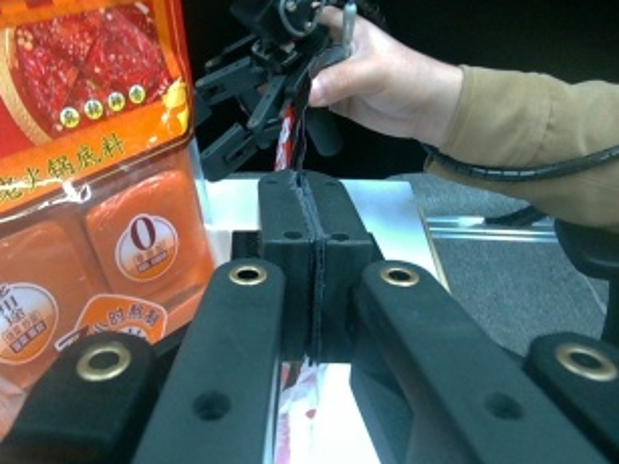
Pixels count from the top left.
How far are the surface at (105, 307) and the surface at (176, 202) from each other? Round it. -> 6cm
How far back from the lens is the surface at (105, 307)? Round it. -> 21cm
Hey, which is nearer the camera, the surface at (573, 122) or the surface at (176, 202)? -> The surface at (176, 202)
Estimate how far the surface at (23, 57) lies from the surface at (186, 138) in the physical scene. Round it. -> 8cm
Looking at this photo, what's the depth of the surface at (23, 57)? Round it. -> 16cm
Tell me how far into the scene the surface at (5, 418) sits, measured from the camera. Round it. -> 18cm
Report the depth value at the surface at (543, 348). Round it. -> 7cm
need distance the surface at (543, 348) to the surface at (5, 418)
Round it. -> 22cm
